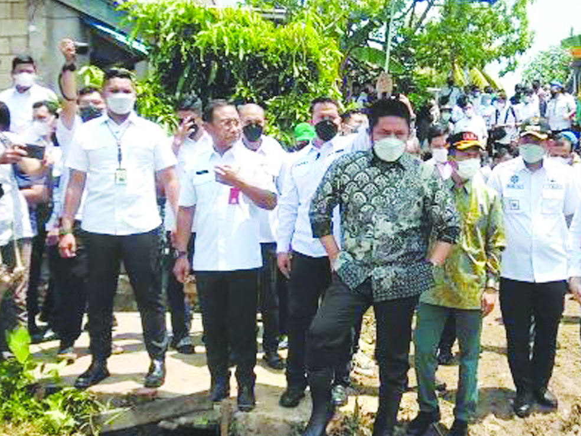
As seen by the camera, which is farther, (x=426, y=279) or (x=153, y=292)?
(x=153, y=292)

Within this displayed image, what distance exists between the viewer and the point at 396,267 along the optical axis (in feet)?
13.0

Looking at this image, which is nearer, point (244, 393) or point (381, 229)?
point (381, 229)

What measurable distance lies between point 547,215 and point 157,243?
278cm

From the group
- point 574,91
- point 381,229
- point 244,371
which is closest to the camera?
point 381,229

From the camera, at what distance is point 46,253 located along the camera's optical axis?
6.94 meters

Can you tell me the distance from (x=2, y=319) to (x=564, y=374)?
4448 millimetres

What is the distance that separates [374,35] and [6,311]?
16.4 meters

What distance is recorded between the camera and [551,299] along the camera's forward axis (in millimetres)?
5046

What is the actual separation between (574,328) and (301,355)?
3.93m

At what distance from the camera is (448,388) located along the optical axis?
5480 mm

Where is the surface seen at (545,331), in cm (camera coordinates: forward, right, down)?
(513, 184, 82)

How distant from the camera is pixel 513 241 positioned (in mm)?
5090

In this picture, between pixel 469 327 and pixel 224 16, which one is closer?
pixel 469 327

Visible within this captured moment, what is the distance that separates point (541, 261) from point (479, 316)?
0.83 m

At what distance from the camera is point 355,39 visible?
19080mm

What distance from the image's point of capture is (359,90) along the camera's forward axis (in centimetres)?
1980

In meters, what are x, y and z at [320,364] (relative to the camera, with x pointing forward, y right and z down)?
(4.10, 0.17, 0.81)

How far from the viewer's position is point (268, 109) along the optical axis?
872cm

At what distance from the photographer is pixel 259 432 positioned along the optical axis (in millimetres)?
4668

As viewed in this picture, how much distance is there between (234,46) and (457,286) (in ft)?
15.7

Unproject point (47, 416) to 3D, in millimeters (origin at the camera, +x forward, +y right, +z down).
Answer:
(4926, -1524, 1258)

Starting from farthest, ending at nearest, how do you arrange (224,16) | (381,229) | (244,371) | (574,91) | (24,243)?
(574,91), (224,16), (24,243), (244,371), (381,229)
